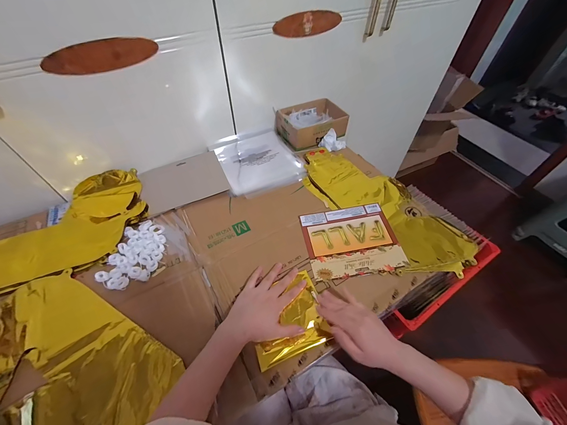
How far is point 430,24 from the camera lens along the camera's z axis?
92.4 centimetres

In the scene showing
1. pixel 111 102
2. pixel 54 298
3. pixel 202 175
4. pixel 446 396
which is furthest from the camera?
pixel 202 175

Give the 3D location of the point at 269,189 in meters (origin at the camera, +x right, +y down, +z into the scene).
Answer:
(-0.034, -0.058, 0.608)

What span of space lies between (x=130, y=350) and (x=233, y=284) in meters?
0.185

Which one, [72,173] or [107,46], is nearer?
[107,46]

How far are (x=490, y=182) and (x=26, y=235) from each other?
247.7cm

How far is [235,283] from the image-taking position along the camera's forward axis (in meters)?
0.464

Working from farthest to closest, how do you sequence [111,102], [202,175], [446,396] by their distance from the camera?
[202,175] > [111,102] > [446,396]

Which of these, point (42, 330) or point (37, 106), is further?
point (37, 106)

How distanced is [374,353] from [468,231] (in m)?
0.734

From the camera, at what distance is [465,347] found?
43.67 inches

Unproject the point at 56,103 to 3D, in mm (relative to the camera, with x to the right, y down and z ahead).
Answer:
(-446, -214, 478)

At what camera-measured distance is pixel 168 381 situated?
358mm

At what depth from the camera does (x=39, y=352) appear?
1.244 feet

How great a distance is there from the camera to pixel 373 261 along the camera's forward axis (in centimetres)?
49.2

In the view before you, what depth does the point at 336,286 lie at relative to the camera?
46.4 cm

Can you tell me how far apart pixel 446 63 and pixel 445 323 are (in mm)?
1158

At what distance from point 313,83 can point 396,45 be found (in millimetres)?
453

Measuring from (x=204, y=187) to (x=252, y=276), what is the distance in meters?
0.333

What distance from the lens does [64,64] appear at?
44.0 centimetres

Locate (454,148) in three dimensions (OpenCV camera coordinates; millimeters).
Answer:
(1249, -466, 1782)

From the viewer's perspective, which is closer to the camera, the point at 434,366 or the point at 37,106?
the point at 434,366

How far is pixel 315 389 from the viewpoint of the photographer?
1.677ft
